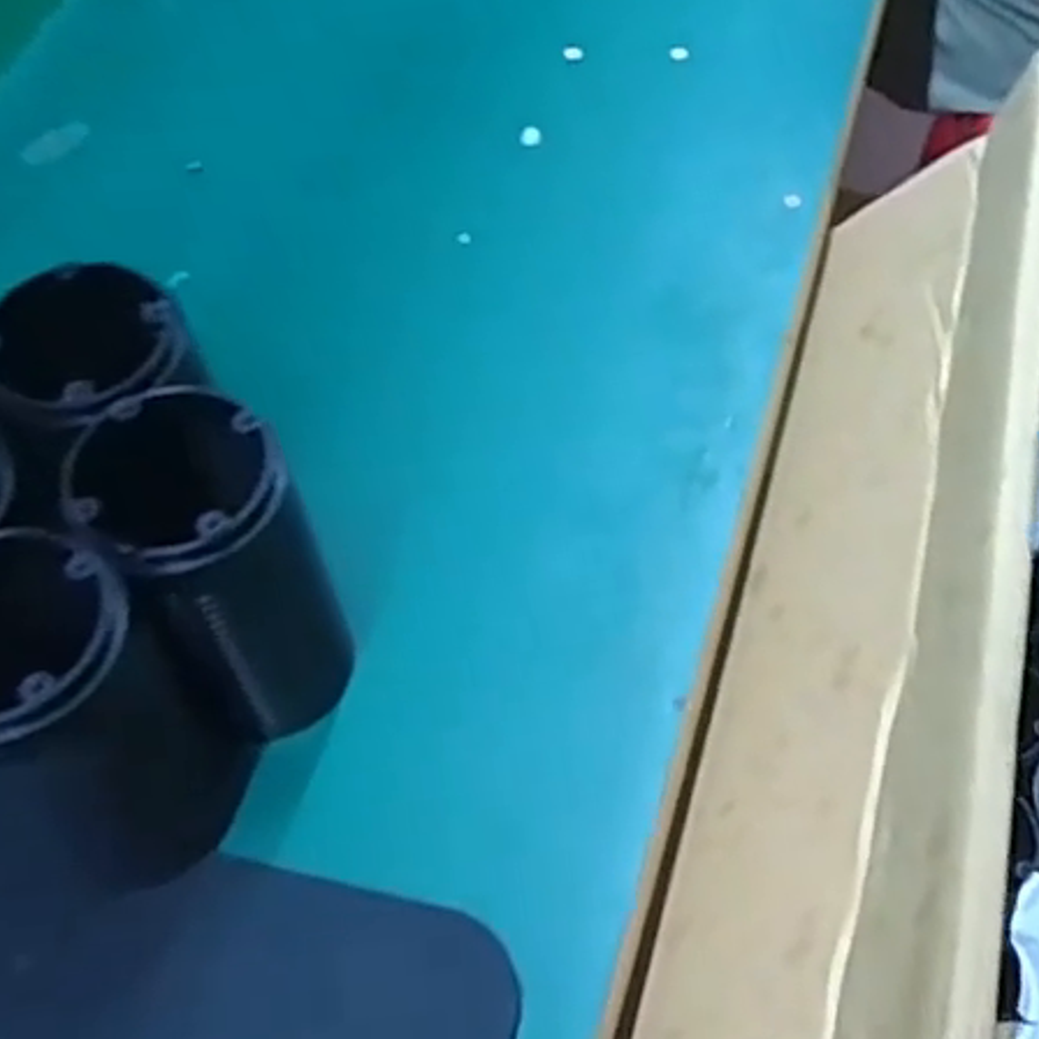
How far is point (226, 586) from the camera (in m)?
0.342
